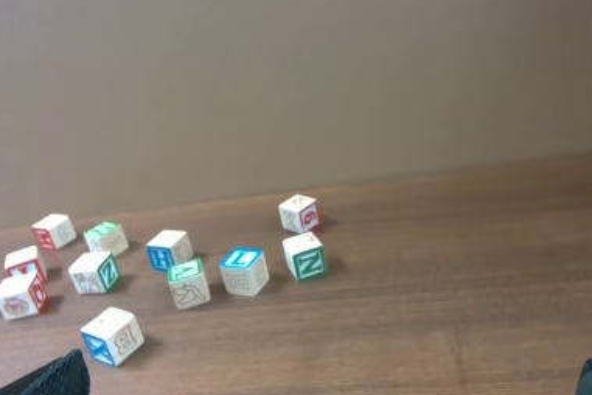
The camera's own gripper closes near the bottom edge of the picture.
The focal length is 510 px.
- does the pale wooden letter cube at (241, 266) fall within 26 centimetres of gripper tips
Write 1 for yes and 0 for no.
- 0
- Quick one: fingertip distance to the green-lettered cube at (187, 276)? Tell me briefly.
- My estimate: 36.8 centimetres.
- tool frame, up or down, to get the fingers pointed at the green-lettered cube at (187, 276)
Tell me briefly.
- You'd move down.
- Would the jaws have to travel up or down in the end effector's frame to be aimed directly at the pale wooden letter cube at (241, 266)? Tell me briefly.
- The gripper should go down.
